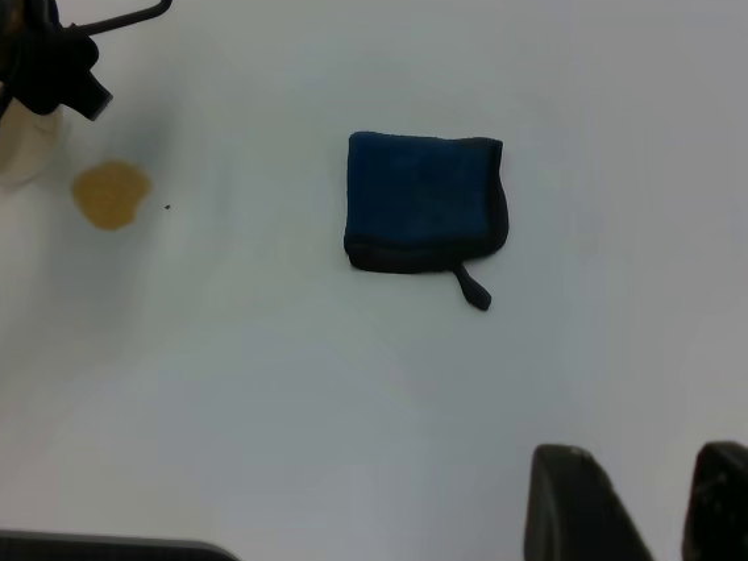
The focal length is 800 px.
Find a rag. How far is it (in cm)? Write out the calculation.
Pixel: (426, 204)
Edges: (346, 217), (508, 225)
Span in pixels = sqrt((508 - 346)^2 + (225 - 217)^2) = 162 px
True span ≈ 11.5 cm
Distance = focal length * true span / span in pixels = 800 * 11.5 / 162 = 56.8 cm
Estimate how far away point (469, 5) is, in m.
0.703
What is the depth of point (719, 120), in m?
0.616
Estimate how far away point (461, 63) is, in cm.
66.5
